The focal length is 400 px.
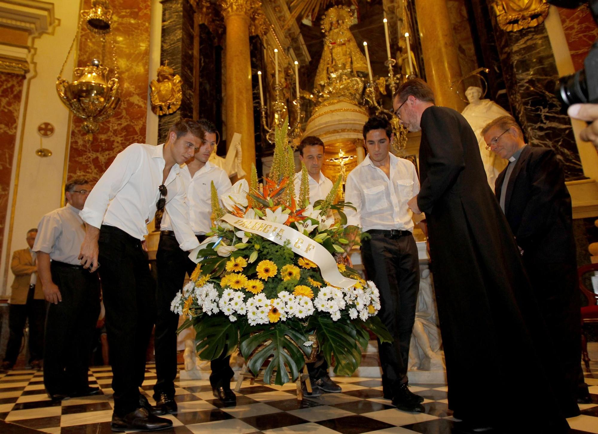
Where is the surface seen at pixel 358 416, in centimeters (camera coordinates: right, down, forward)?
(31, 105, 206)

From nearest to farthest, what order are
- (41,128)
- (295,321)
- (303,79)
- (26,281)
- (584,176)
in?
(295,321) → (584,176) → (26,281) → (41,128) → (303,79)

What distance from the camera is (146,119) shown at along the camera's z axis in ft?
23.5

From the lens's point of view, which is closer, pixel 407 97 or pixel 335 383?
pixel 407 97

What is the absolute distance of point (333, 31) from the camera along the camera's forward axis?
9273mm

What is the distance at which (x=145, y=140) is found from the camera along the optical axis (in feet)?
23.1

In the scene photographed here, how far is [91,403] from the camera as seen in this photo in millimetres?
2760

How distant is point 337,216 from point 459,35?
4.68 m

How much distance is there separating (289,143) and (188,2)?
12.1ft

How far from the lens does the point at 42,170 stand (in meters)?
6.89

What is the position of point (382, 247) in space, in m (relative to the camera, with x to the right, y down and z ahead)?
(0.55, 0.20, 2.62)

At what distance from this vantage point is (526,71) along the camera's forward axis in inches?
205

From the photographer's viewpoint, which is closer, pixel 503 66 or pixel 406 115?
pixel 406 115

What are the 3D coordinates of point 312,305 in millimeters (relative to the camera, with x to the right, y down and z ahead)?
(68, 439, 1968)

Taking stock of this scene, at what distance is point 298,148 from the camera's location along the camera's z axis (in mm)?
3469

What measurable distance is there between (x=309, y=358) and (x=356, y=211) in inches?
42.6

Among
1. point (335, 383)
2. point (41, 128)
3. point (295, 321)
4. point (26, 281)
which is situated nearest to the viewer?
point (295, 321)

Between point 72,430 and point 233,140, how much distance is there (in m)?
4.99

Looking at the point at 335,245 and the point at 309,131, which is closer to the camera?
the point at 335,245

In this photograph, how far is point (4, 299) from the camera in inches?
244

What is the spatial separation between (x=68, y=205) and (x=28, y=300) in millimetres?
2537

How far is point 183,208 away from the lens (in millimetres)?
2727

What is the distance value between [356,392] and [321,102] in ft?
21.4
